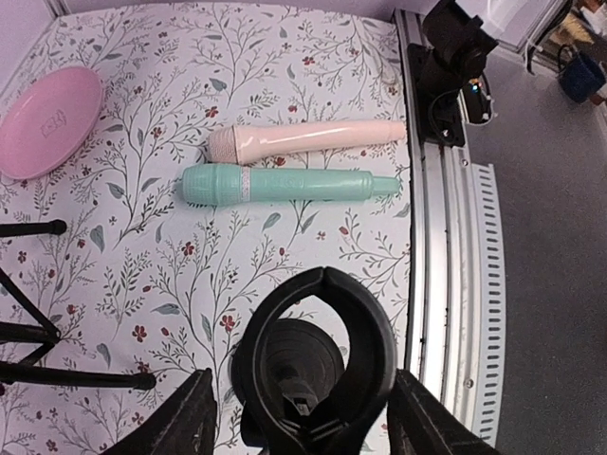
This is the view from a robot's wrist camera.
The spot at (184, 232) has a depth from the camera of 33.3 centimetres.
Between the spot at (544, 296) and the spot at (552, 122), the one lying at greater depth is the spot at (552, 122).
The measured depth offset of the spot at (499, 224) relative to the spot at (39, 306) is 7.7 centimetres.
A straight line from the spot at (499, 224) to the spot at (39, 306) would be 58.0 centimetres long.
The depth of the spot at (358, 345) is 9.5 centimetres.
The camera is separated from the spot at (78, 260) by 31.1 centimetres.
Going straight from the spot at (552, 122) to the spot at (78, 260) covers 76.2 centimetres.
